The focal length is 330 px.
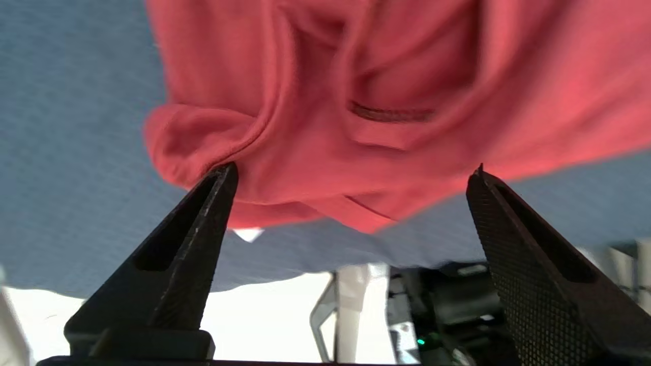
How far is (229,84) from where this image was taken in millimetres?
138

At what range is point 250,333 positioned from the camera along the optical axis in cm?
62.7

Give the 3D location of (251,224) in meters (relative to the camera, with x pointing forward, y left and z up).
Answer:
(0.162, 0.035, -0.018)

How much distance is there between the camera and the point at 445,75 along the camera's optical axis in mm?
134

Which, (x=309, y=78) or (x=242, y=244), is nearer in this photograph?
(x=309, y=78)

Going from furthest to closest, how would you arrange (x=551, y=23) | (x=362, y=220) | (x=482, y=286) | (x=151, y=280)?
(x=482, y=286)
(x=362, y=220)
(x=551, y=23)
(x=151, y=280)

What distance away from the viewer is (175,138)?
0.133 metres

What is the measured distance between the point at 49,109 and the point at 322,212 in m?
0.134

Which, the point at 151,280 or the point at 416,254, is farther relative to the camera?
the point at 416,254

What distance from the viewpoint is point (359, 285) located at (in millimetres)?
560

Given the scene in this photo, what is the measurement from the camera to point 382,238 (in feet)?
0.629

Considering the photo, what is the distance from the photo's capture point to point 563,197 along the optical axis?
0.182 meters

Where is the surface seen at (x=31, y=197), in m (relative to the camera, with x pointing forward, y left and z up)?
(0.168, 0.149, -0.005)

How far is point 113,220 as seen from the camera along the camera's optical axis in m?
0.172

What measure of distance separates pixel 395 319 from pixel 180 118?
0.598 metres

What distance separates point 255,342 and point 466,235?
1.839 ft

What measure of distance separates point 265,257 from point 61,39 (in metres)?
0.141
